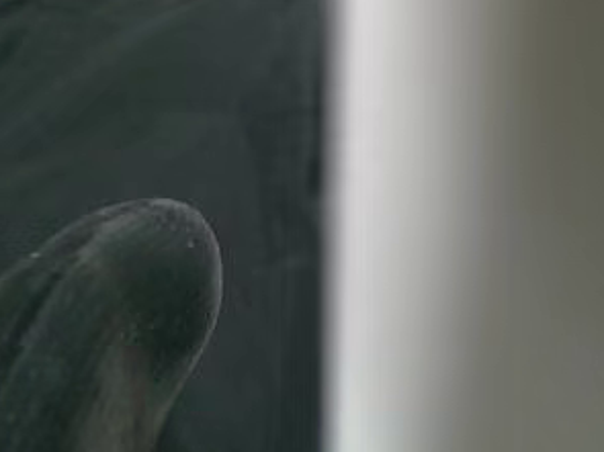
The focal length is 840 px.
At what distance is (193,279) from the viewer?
0.318 ft

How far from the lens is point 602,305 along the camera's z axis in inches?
2.72

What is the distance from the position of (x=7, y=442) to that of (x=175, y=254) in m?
0.03

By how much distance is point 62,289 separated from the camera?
7.5cm

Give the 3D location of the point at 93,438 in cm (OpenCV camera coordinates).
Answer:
(-1.7, 1.7, 7.0)

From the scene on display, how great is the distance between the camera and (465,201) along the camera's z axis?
8.8 centimetres

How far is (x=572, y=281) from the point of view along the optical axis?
72 mm

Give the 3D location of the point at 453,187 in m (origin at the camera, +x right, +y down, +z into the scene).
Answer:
(0.017, -0.004, 0.091)

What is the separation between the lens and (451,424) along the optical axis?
66mm

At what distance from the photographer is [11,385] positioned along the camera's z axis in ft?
0.22

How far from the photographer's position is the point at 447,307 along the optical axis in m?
0.08

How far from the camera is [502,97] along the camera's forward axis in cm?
8.4

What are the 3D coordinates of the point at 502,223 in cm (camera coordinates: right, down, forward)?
(2.0, 0.0, 8.1)
